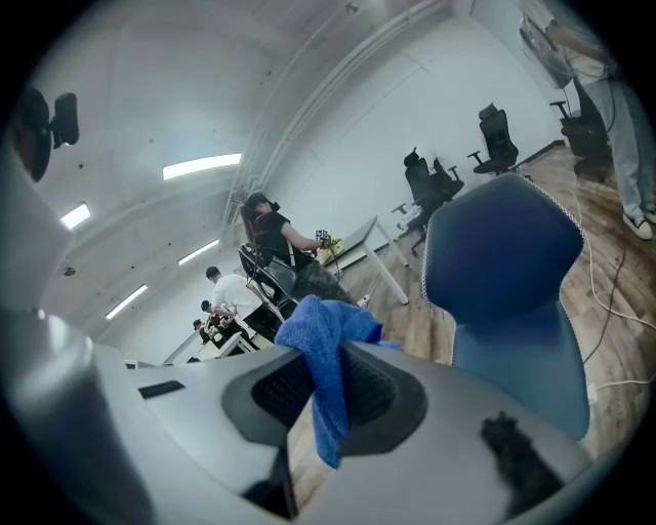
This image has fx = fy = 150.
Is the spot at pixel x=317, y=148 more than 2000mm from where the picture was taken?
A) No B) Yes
B
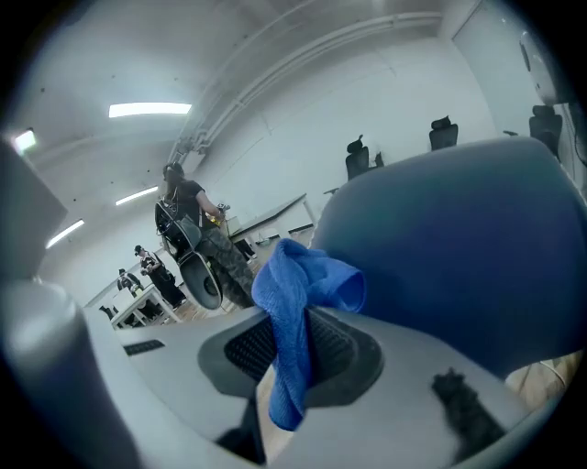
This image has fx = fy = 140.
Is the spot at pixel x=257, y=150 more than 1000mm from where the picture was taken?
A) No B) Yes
B
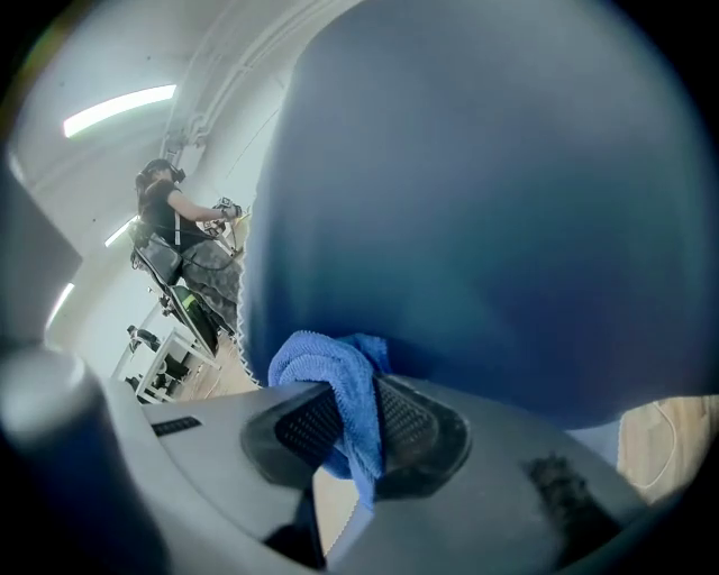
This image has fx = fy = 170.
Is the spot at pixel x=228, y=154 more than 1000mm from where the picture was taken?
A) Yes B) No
A
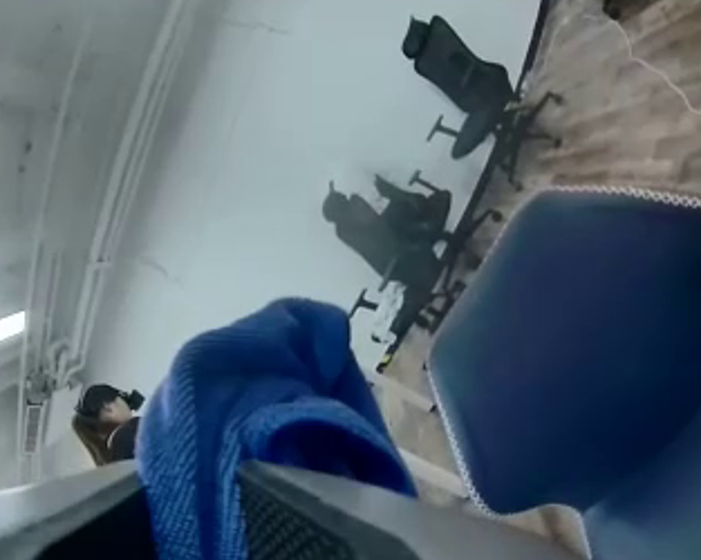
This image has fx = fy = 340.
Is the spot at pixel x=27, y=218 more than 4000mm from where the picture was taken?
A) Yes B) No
B
